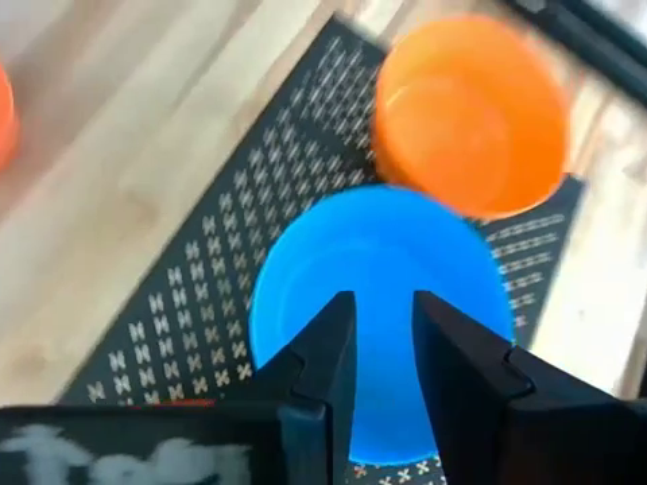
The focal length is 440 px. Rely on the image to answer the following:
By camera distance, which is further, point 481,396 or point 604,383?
point 604,383

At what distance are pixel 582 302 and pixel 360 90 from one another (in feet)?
1.11

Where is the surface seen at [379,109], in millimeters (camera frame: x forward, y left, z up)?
(226, -29, 69)

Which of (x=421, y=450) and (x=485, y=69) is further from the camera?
(x=485, y=69)

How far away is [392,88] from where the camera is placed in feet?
0.85

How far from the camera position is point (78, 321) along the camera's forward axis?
0.34 m

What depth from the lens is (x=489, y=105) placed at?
27.4 cm

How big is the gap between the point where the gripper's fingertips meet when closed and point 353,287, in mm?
120

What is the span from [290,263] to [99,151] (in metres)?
0.25

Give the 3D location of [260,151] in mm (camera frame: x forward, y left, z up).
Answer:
(260, 36, 53)

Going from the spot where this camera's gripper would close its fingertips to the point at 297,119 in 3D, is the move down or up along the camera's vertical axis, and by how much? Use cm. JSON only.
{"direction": "up", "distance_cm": 9.3}

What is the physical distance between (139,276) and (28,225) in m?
0.09

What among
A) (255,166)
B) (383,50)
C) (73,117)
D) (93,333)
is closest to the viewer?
(255,166)

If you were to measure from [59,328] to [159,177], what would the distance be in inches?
5.42

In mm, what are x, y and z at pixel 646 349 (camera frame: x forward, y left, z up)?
(449, -348, -116)

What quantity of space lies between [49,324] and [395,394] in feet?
0.89

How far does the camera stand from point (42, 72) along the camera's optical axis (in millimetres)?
376

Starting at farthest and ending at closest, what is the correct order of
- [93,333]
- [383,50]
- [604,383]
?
[604,383], [93,333], [383,50]

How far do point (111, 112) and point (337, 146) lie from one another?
22.3 centimetres

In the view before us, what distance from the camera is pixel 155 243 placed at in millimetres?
365

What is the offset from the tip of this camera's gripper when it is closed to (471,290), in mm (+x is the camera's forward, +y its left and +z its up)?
(103, -54, -5)

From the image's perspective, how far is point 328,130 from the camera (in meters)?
0.27

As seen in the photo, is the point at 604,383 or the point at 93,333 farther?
the point at 604,383

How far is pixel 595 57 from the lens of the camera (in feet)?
1.69

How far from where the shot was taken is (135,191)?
0.37 m

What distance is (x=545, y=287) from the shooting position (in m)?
0.28

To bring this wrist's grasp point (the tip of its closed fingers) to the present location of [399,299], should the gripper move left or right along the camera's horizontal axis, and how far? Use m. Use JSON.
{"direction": "right", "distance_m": 0.022}
